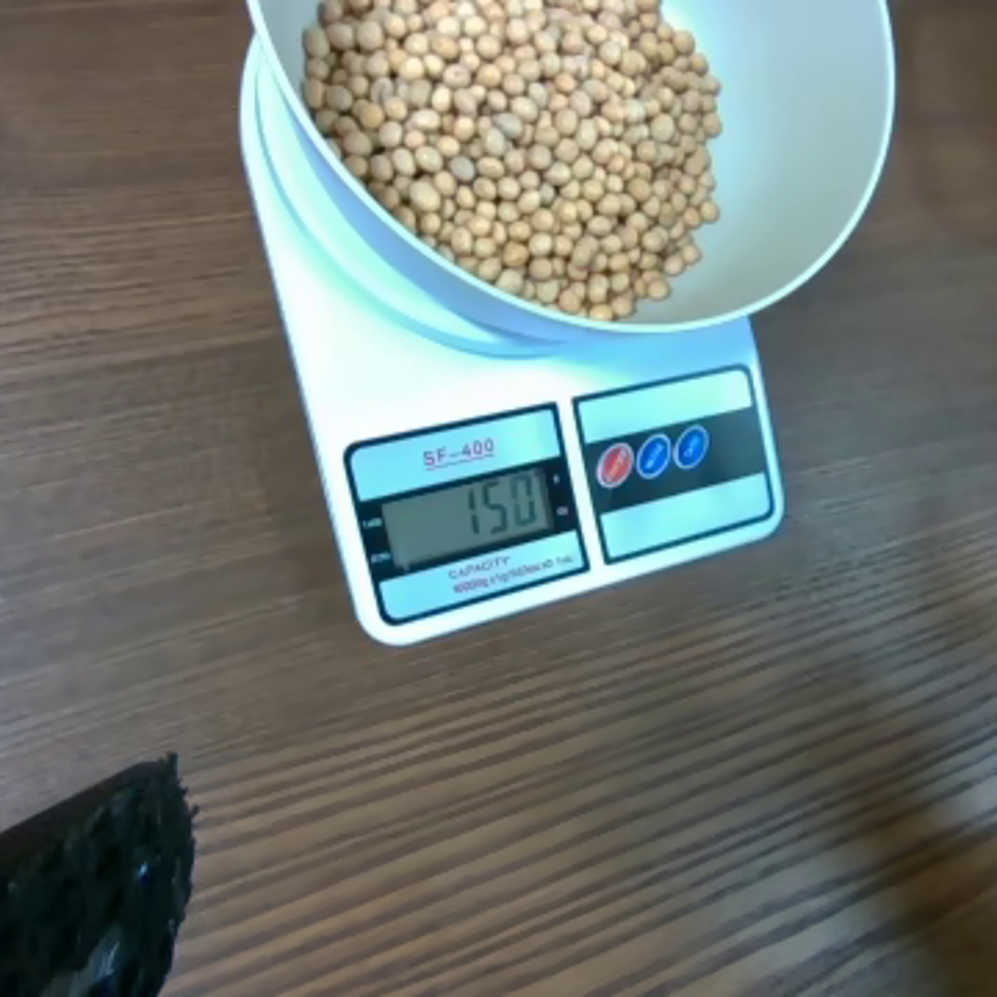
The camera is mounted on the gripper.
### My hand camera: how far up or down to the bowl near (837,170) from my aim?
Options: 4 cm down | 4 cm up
4 cm up

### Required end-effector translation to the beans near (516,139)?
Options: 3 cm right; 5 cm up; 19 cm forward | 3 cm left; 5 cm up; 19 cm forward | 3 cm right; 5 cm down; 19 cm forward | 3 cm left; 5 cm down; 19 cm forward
3 cm left; 5 cm up; 19 cm forward

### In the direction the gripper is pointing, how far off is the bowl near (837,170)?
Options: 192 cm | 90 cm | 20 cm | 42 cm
20 cm

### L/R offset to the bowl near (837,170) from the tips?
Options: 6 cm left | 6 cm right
6 cm right

